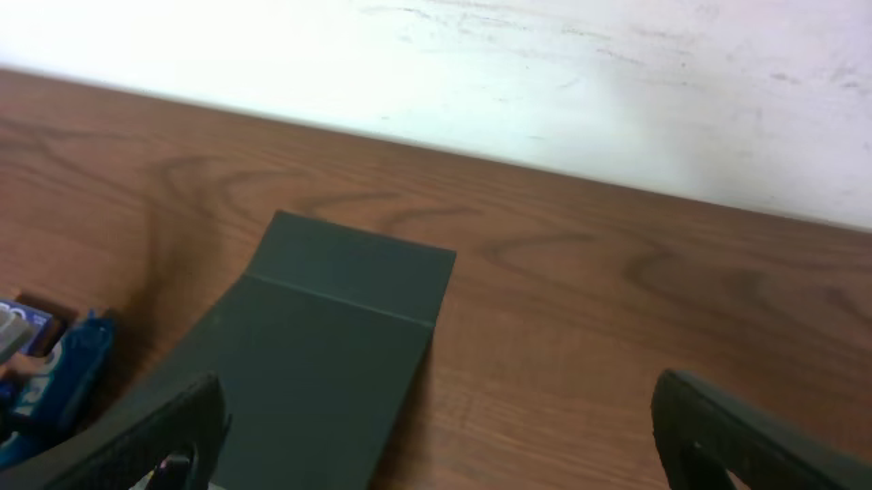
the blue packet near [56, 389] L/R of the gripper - left
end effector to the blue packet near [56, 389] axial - 210 mm
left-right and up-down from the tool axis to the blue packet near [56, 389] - left 317 mm / down 195 mm
